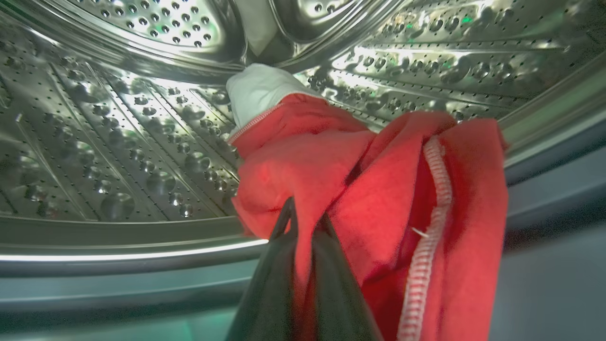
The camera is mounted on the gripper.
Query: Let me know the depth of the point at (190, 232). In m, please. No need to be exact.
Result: 0.17m
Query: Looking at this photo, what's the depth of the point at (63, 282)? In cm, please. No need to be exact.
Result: 12cm
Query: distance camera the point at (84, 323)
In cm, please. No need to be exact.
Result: 12cm
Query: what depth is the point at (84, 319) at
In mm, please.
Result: 120mm
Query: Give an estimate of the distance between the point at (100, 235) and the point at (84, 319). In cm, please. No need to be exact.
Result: 5cm
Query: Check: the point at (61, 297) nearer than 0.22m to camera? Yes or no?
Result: yes
